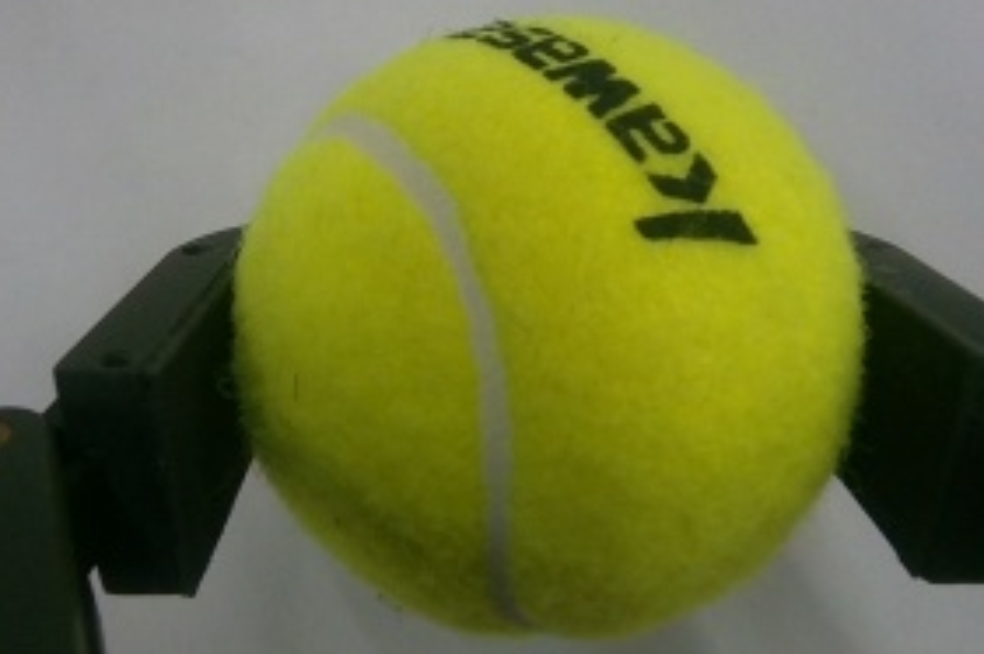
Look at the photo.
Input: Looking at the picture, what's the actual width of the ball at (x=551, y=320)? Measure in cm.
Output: 6.5
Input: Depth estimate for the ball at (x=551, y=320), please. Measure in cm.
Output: 6.4
